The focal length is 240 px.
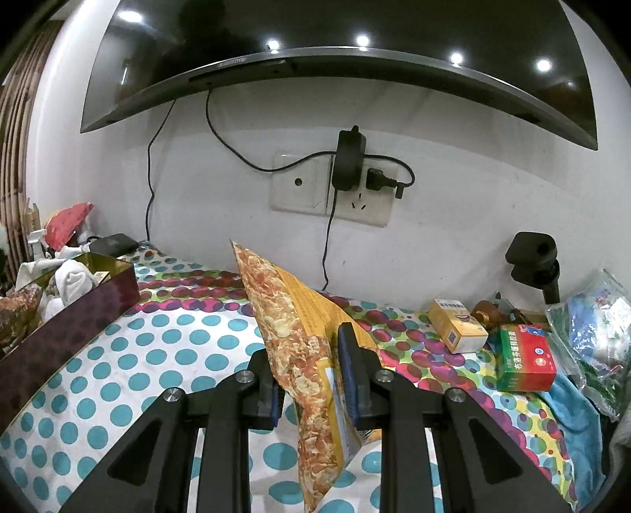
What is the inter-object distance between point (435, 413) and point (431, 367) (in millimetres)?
198

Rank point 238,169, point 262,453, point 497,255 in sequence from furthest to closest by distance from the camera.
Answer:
1. point 238,169
2. point 497,255
3. point 262,453

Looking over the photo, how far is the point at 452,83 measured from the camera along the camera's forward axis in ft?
0.602

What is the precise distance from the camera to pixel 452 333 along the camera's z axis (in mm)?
252

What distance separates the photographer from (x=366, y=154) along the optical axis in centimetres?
28.6

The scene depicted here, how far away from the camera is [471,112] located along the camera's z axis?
22.4 cm

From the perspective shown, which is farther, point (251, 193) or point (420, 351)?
point (251, 193)

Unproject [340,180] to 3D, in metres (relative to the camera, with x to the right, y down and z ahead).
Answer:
(0.028, -0.098, 0.261)

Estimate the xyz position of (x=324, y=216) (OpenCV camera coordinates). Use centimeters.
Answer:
(1.2, -7.1, 33.1)

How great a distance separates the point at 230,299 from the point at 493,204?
0.390m

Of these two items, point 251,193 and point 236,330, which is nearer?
point 236,330

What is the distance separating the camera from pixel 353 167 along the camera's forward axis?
25.1 centimetres

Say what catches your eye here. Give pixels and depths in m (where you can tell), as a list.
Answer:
- red-green carton (524,359)
- yellow carton (453,327): 0.251 m
- wall socket (323,184): 0.312 m
- snack bag (299,339): 0.089 m
- cloth (157,347): 0.209 m

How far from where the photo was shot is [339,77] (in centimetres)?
25.4

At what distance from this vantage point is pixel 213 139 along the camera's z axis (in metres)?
0.331

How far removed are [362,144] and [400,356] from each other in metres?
0.245

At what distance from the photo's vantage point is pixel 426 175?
27.6 centimetres

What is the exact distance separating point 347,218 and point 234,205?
0.588 ft
